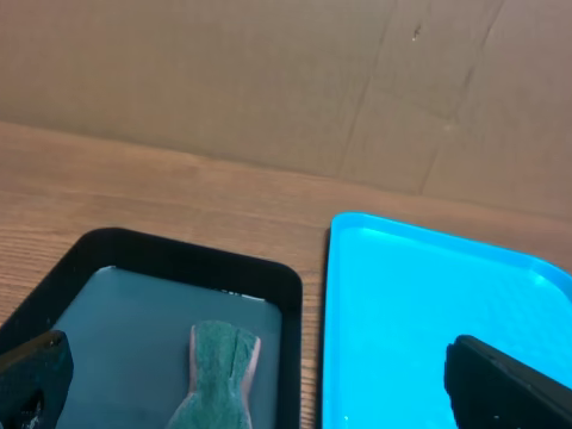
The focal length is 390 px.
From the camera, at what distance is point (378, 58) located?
55.5cm

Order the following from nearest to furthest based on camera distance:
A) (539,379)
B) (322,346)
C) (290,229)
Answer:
(539,379)
(322,346)
(290,229)

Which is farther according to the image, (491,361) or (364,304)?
(364,304)

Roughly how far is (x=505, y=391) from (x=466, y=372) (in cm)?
1.4

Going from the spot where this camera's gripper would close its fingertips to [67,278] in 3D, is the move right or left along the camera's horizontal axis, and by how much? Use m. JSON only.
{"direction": "left", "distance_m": 0.158}

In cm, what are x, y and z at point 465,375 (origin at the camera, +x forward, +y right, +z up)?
(9.0, 4.1, -3.7)

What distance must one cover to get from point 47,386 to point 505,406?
9.5cm

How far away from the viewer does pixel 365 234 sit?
489 millimetres

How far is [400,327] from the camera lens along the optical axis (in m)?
0.360

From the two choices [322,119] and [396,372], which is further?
[322,119]

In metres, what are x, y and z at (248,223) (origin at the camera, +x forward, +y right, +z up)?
(0.457, -0.045, -0.011)

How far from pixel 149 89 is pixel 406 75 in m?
0.373

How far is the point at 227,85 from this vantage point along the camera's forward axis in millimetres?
556

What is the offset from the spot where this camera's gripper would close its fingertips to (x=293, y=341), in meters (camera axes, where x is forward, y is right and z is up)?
(0.197, 0.013, -0.062)

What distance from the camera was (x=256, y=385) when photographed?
0.888 feet

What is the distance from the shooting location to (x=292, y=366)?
0.273m

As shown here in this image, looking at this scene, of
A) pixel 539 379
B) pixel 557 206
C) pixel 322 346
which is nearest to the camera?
pixel 539 379

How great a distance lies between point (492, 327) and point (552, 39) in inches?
16.77

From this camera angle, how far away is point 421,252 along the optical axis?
0.484 metres

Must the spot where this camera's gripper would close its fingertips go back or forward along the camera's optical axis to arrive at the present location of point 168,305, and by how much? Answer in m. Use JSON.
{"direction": "forward", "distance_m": 0.217}

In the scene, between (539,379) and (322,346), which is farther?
(322,346)

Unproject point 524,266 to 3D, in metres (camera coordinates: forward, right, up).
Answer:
(0.502, 0.298, -0.065)

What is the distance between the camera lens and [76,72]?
53.2cm

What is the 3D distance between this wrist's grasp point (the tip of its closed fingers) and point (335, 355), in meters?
0.234

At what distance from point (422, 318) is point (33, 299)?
32.8cm

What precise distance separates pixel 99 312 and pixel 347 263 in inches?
9.93

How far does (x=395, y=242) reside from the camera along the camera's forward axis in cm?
48.9
